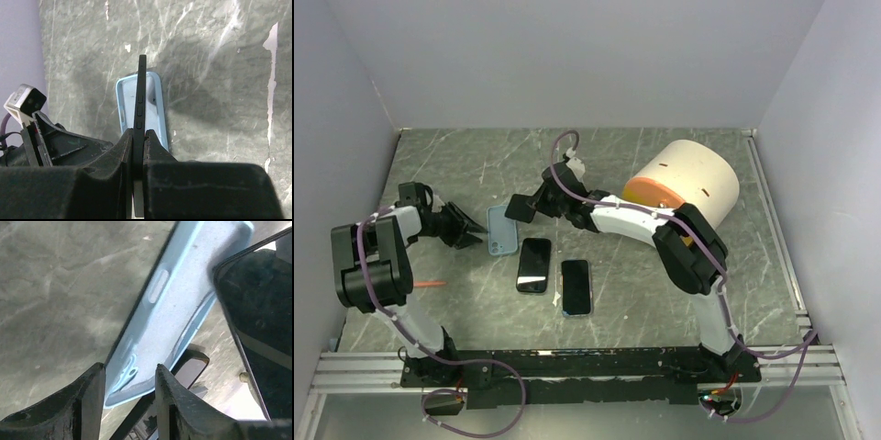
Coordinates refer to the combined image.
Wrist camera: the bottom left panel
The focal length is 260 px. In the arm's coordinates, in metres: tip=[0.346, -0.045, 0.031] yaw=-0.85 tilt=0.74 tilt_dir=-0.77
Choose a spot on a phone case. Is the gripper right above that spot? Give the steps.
Phone case: at (176, 305)
Going straight down, the gripper lands at: (104, 344)
Offset right in the picture ≈ 0.058 m
Offset up in the picture ≈ 0.001 m
Picture right, in the arm's axes = (cos(yaw), sin(yaw)) = (cos(-0.85), sin(-0.85)) = (0.660, -0.751)
Picture up, in the arm's axes = (-sin(yaw), cos(yaw)) = (0.751, 0.660)
Move = offset right × picture right + offset up × picture up = 0.058 × (0.660, -0.751) + 0.001 × (0.751, 0.660) = (0.039, -0.043) m
Target = tip + move = (0.346, -0.045) + (0.039, -0.043) = (0.385, -0.088) m
Distance to move = √(0.039² + (-0.043)²) = 0.058 m
Lined up (within 0.02 m)? 0.058 ≥ 0.02, so no
